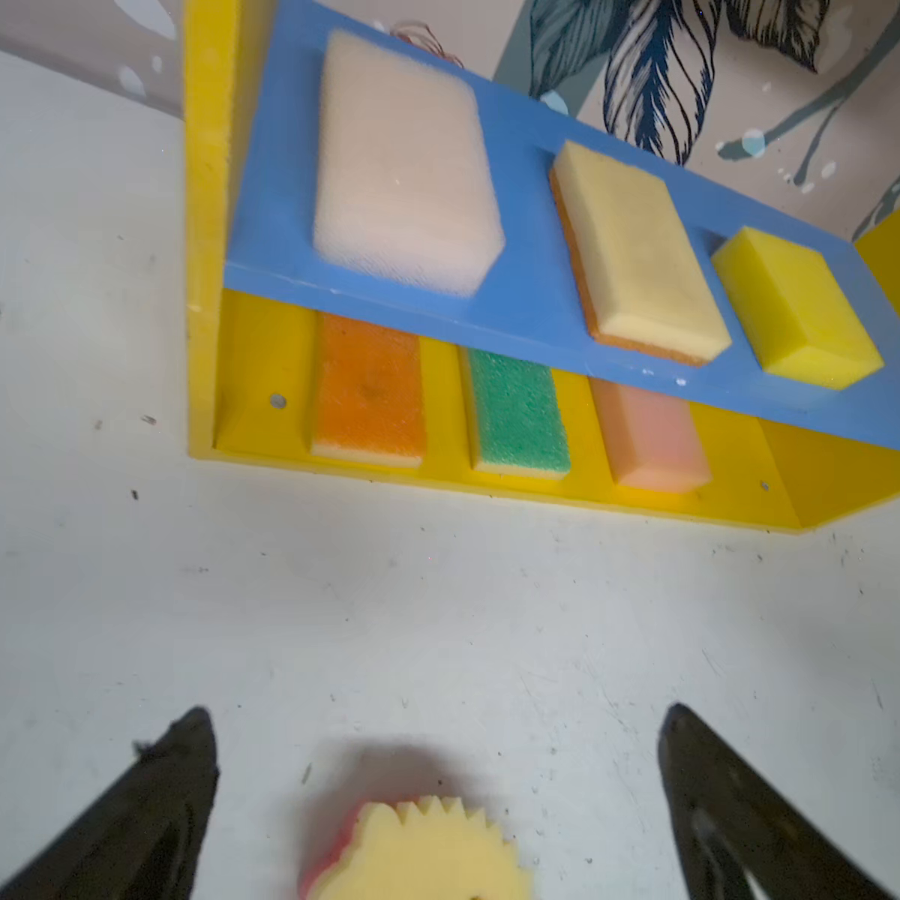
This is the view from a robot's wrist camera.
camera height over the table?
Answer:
283 millimeters
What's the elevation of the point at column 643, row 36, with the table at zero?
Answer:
169 millimeters
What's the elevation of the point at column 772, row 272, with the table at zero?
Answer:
170 millimeters
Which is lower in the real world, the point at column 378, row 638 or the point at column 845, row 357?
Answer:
the point at column 378, row 638
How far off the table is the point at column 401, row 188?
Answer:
170 millimeters
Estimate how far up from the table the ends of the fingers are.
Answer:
184 millimeters
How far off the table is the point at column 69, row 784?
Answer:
0 millimeters
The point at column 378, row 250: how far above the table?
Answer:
156 millimeters
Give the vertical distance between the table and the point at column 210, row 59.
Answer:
205 millimeters
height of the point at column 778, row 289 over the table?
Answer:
170 millimeters
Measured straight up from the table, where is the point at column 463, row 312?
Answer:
143 millimeters
